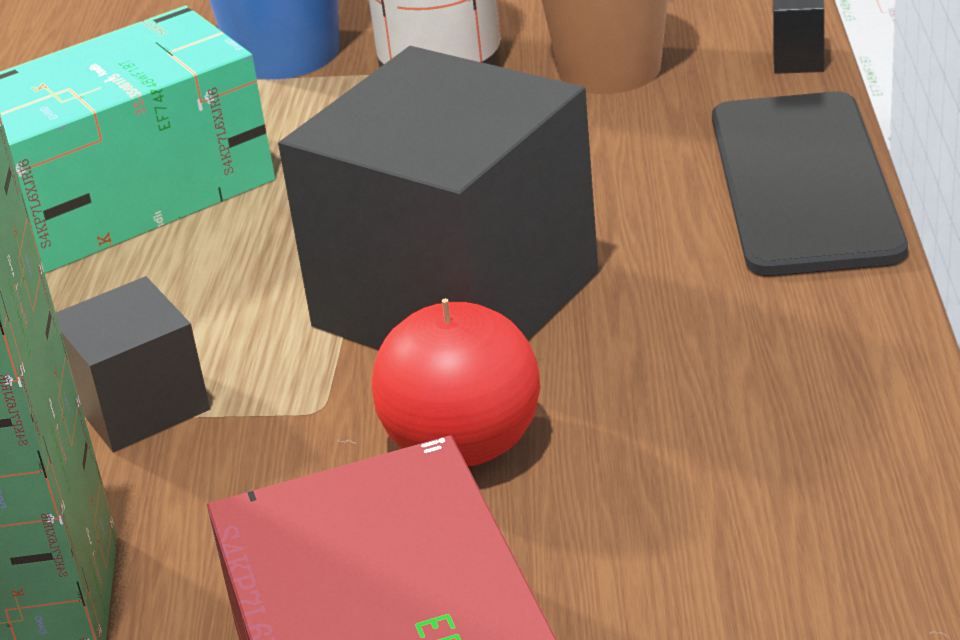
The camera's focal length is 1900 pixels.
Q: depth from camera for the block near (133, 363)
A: 77.4 cm
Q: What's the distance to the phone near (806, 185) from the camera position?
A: 89.1 cm
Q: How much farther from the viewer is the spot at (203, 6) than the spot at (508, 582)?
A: 51.7 cm
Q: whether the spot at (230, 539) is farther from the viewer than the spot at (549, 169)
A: No
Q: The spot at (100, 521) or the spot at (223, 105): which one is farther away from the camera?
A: The spot at (223, 105)
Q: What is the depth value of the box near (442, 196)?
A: 75.3 cm
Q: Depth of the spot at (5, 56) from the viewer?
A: 110.2 cm
